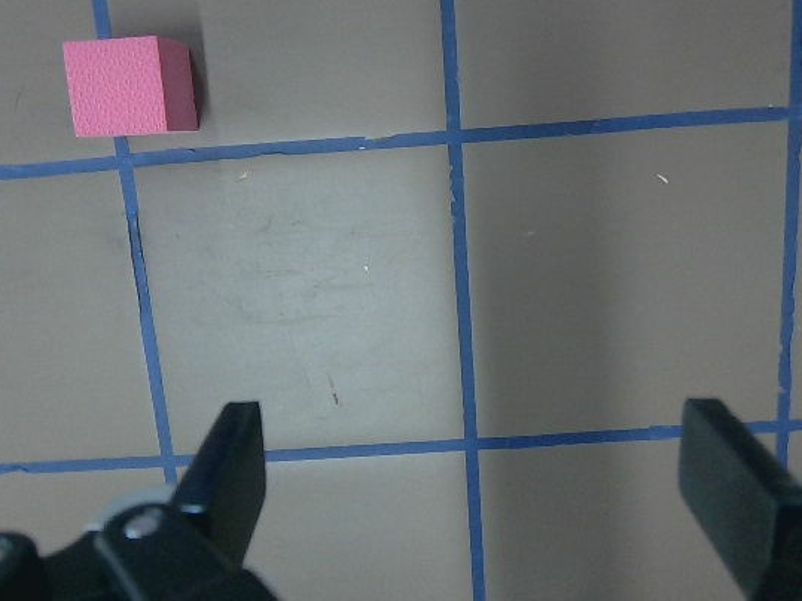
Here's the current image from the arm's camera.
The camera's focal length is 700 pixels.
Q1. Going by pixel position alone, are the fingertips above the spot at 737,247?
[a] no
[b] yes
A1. [a] no

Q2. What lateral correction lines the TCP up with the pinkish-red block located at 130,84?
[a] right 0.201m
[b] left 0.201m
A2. [b] left 0.201m

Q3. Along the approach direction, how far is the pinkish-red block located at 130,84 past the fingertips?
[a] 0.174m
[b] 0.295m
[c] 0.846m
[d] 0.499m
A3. [b] 0.295m

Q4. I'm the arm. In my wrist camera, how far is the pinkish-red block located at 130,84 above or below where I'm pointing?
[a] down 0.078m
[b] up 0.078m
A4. [b] up 0.078m

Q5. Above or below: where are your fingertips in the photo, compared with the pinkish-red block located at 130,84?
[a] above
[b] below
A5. [b] below

